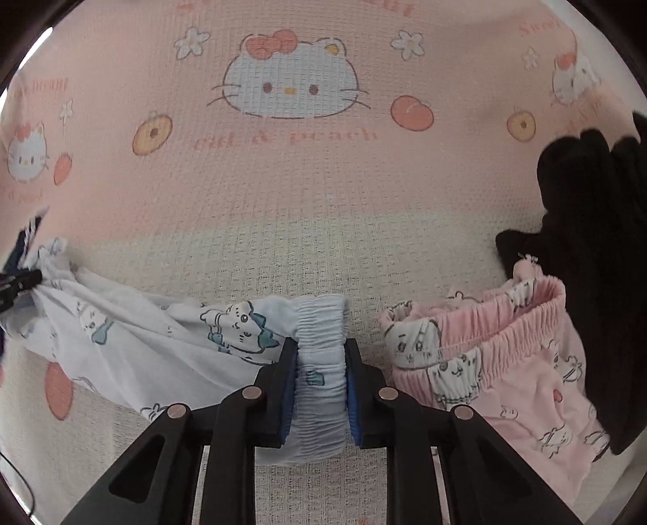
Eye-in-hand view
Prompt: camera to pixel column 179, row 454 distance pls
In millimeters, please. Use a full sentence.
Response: The camera is separated from pixel column 179, row 454 by 51 millimeters.

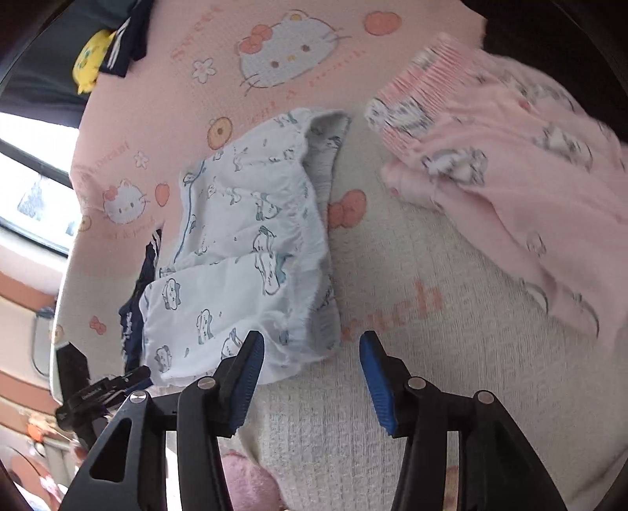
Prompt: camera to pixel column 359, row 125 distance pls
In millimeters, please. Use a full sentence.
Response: The camera is separated from pixel column 359, row 125 by 194 millimeters.

